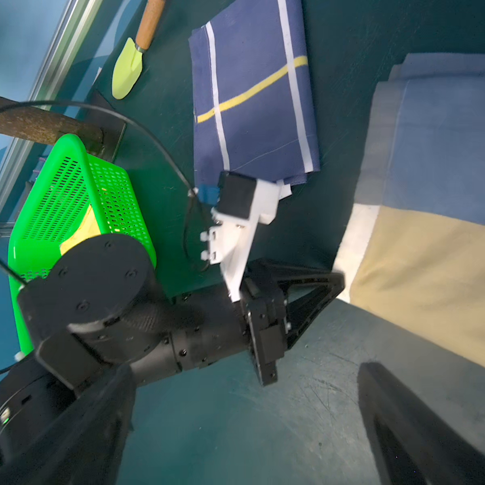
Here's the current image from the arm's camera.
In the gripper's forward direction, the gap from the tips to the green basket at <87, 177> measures 30.0 centimetres.
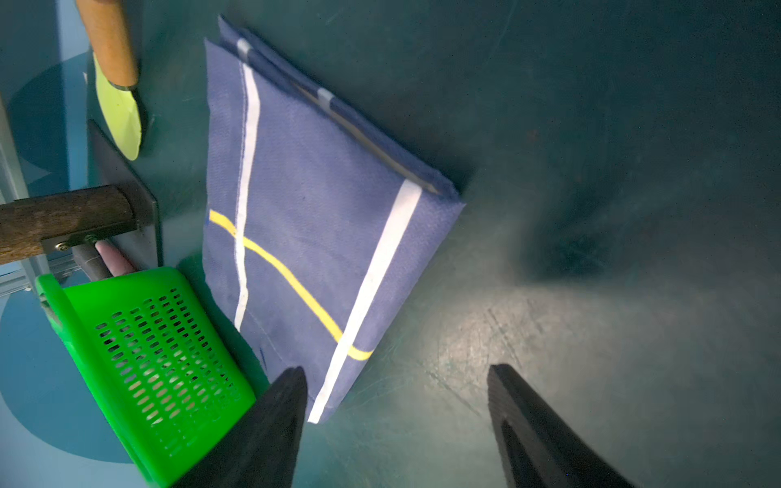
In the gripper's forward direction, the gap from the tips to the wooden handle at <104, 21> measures 15.2 centimetres.
